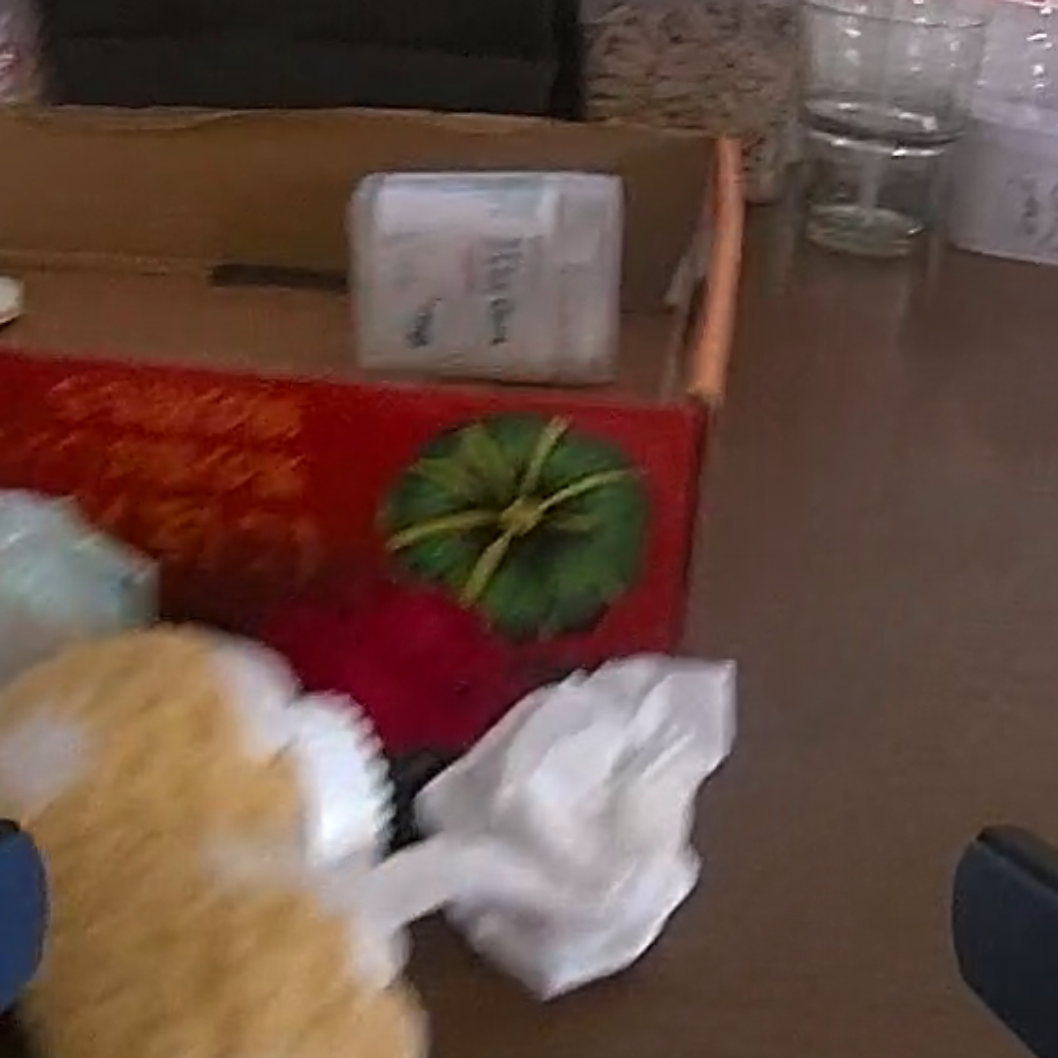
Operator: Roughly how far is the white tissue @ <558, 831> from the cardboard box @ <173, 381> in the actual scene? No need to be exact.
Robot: ~131 millimetres
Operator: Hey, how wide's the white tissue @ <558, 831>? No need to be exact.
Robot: ~47 millimetres
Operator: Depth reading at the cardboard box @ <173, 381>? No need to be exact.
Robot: ~301 millimetres
